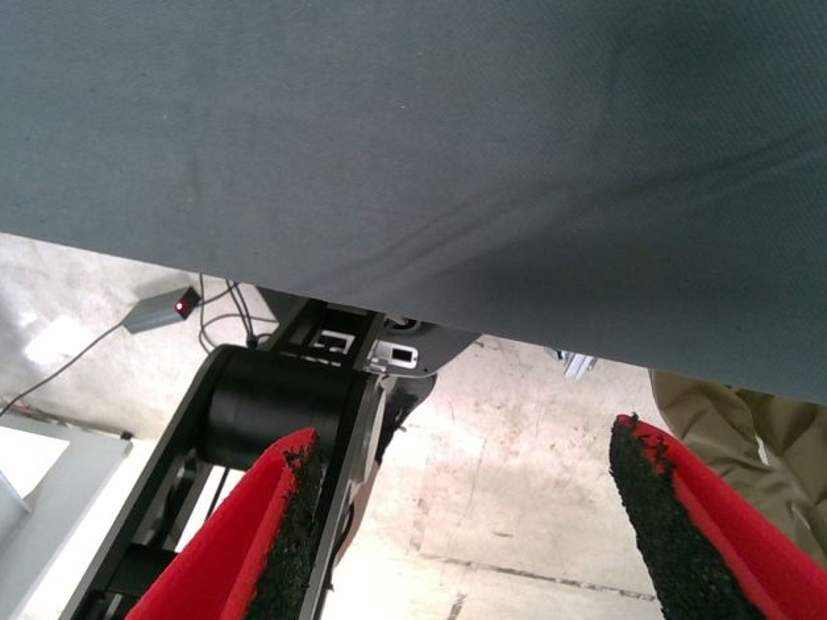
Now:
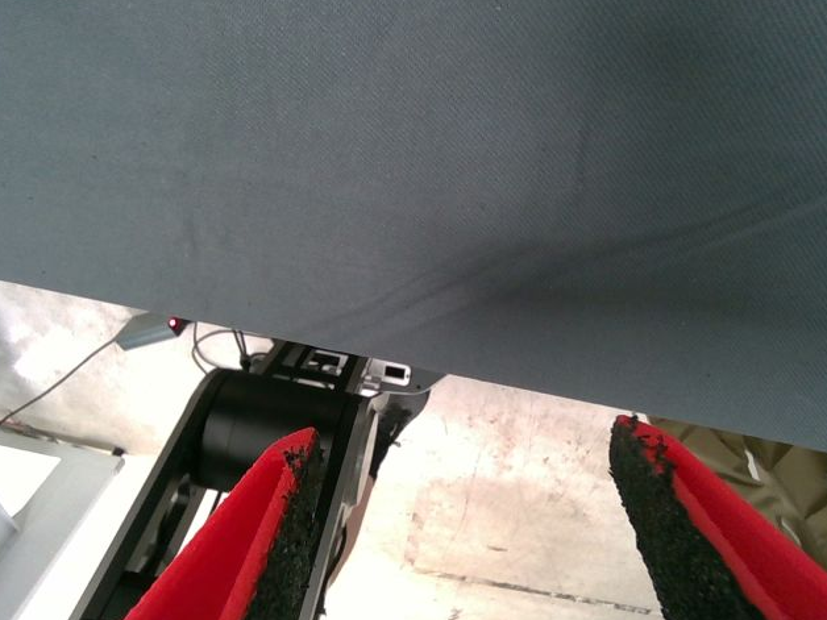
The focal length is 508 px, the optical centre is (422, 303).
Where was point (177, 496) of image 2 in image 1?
[183, 471]
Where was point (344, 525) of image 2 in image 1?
[351, 502]
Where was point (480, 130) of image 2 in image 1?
[502, 53]
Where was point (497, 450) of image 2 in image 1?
[503, 436]
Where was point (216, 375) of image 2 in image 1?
[222, 351]
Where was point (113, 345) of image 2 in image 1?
[121, 329]
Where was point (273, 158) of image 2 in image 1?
[281, 88]
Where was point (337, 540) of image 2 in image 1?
[344, 518]
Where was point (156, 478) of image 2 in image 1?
[162, 452]
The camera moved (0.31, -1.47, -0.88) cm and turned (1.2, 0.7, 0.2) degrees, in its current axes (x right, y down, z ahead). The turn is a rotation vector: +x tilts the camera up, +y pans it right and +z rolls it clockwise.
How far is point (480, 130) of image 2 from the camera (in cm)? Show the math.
Same point in image 1: (502, 53)
Lens distortion: small
Without the rotation = (502, 53) rotated by (-1.2, -0.7, -0.2) degrees = (494, 66)
Shift in y = 66 - 130 = -64 px
Pixels from centre = 66 - 303 = -237 px
Depth = (focal length × move down - pixels from centre × move ahead) / shift = (508 × (-1.47) - (-237) × (-0.88)) / (-64) = (-746.76 - 208.56) / (-64) = -955.32 / (-64) = 14.9 cm
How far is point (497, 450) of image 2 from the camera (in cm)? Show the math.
Same point in image 1: (503, 436)
Lens distortion: small
Without the rotation = (503, 436) rotated by (-1.2, -0.7, -0.2) degrees = (498, 447)
Shift in y = 447 - 450 = -3 px, too small to triangulate
Estimated depth ≈ 163.4 cm
